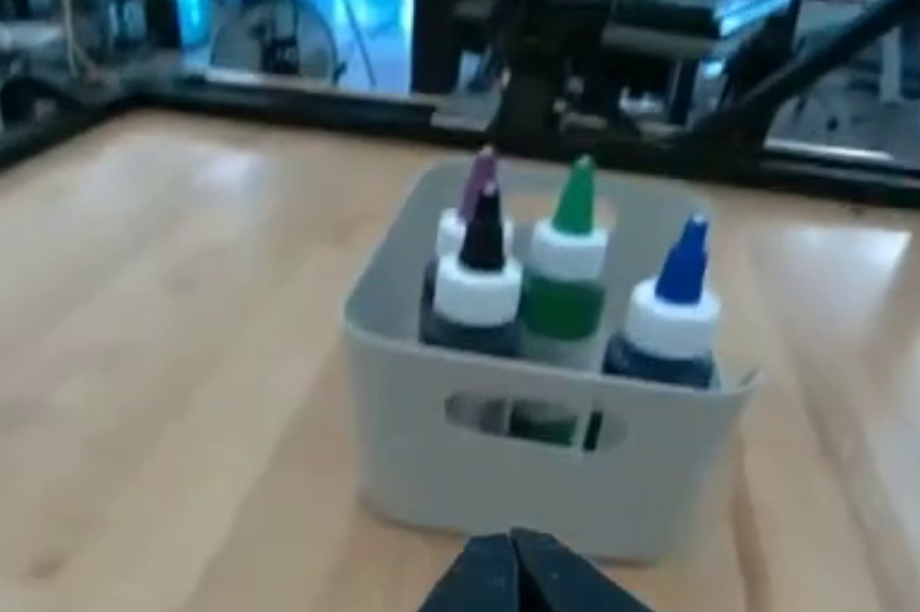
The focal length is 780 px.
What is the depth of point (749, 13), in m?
0.867
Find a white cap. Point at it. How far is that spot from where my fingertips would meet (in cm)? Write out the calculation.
Where the fingertips would meet: at (503, 552), depth ≈ 11.0 cm
White cap: at (672, 328), depth ≈ 23.9 cm
Ahead = object depth - fingertip depth = 23.9 - 11.0 = 12.9 cm
Right of the fingertips ≈ 6.4 cm
Down from the fingertips ≈ -4.6 cm
Distance = sqrt(ahead^2 + right^2 + down^2) = sqrt(12.9^2 + 6.4^2 + (-4.6)^2) = 15.1 cm
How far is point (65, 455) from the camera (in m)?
0.318
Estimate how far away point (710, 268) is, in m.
0.517
